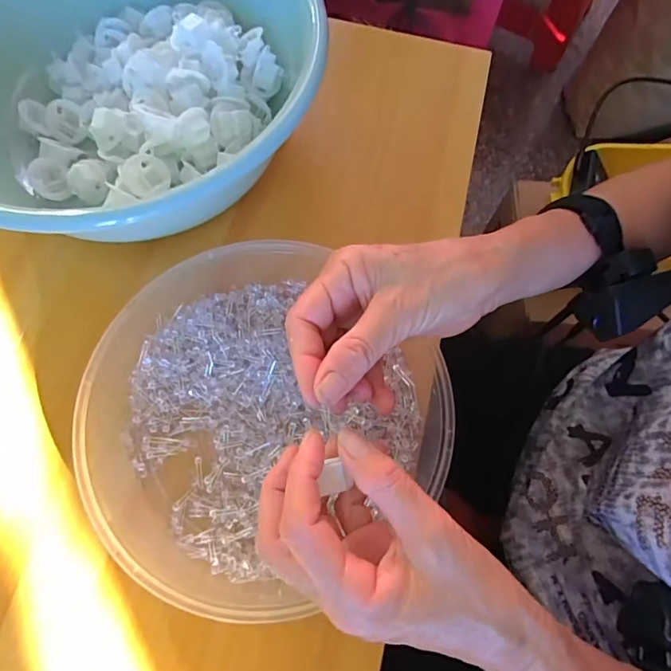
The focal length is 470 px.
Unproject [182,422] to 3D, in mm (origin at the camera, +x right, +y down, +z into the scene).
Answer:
(-104, 60, 321)

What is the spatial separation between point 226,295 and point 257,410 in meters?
0.089

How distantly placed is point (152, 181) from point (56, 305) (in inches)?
4.65

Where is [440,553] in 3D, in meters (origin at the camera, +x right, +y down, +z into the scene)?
(0.045, 0.093, 0.201)

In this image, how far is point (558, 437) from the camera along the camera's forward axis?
365mm

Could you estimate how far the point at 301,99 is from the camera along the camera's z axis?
30.6 centimetres

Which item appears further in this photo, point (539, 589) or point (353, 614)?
point (539, 589)

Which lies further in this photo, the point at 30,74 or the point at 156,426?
the point at 30,74

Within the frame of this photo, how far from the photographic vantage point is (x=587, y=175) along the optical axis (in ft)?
1.839

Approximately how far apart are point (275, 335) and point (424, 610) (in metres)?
0.195

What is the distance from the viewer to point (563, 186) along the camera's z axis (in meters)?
0.582

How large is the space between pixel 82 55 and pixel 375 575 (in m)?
0.459

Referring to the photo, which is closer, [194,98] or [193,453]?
[193,453]

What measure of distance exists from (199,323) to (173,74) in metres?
0.188

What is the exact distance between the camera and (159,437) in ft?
1.038

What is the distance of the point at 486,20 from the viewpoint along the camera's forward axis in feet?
2.618

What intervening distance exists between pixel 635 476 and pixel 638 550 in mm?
40

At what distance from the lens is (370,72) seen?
43.4 cm

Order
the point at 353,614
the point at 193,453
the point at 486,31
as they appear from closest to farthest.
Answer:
the point at 353,614, the point at 193,453, the point at 486,31

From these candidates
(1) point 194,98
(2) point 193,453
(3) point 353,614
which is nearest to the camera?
(3) point 353,614

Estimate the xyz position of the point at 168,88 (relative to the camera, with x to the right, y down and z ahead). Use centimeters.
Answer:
(-12.4, -18.3, 34.9)

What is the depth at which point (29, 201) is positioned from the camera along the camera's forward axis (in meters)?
0.345

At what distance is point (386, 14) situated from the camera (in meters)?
0.782
